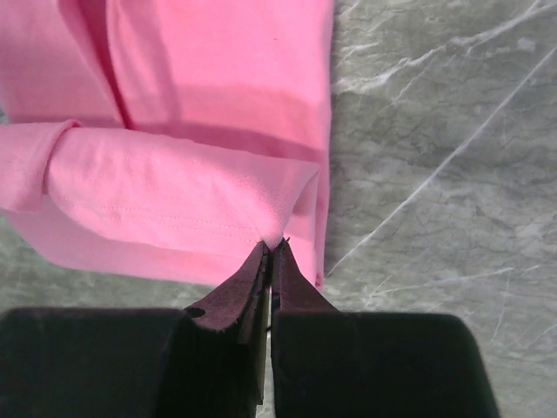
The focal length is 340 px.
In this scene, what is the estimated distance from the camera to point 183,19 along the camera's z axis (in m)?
0.179

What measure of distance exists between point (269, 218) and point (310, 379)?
0.112m

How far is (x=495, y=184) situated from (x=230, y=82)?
6.40 inches

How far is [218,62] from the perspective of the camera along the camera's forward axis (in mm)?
186

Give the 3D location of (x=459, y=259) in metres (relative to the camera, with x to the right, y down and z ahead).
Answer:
(0.115, 0.034, 0.223)

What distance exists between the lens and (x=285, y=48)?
0.174 metres

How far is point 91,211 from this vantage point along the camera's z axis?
0.554 ft

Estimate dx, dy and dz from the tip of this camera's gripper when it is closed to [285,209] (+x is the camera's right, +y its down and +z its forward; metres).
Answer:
(0.005, -0.018, -0.008)

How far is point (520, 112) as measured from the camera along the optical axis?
0.176 meters

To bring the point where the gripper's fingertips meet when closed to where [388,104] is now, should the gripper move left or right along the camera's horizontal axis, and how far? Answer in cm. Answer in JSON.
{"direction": "right", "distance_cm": 6.2}

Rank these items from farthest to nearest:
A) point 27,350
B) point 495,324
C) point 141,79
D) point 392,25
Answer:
point 495,324 → point 141,79 → point 392,25 → point 27,350

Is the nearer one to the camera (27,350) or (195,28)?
(27,350)

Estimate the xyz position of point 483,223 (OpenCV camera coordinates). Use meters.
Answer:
(0.122, 0.010, 0.209)

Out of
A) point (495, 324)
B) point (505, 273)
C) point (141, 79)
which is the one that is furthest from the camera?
point (495, 324)

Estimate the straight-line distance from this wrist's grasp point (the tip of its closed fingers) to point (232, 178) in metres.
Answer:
0.036

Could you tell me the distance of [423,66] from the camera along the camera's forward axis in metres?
0.175

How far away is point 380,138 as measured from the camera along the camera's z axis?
0.196 m

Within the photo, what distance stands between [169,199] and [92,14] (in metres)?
0.121

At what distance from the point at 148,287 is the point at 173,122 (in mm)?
157

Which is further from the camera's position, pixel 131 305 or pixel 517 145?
pixel 131 305

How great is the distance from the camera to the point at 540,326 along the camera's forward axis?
0.776 feet

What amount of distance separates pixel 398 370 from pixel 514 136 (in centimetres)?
19.7

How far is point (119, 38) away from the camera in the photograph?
18.5 centimetres

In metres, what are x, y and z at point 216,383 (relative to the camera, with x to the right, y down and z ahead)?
(-0.010, 0.026, 0.051)

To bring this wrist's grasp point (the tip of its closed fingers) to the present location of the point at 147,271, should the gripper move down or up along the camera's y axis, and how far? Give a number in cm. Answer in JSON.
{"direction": "down", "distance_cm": 3.1}

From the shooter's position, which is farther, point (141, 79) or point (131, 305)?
point (131, 305)

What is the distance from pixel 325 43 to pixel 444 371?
16.9cm
